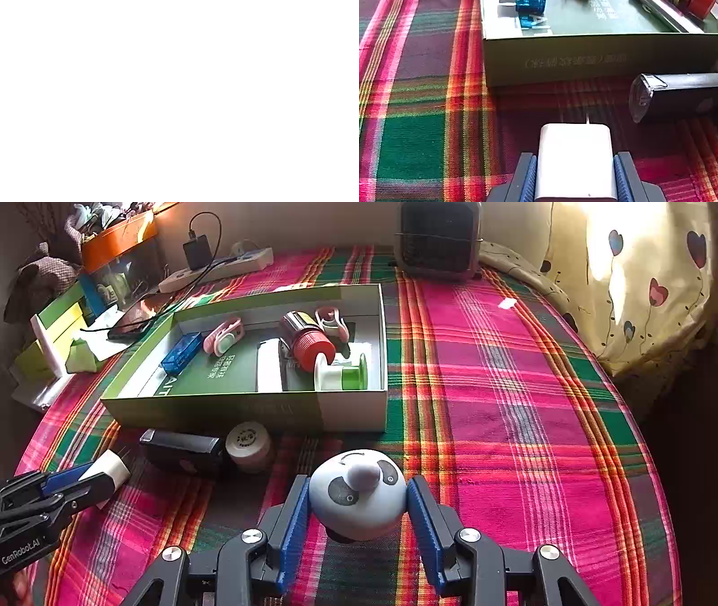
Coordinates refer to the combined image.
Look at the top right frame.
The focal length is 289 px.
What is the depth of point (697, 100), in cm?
15.4
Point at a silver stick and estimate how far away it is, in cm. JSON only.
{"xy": [667, 12], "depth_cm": 22.0}
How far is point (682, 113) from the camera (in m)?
0.16
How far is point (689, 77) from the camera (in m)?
0.15
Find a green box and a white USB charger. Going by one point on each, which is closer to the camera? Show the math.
Green box: pixel (620, 55), depth ≈ 16.2 cm
White USB charger: pixel (577, 170), depth ≈ 10.8 cm
Comparison: 10.8 < 16.2
Closer: white USB charger
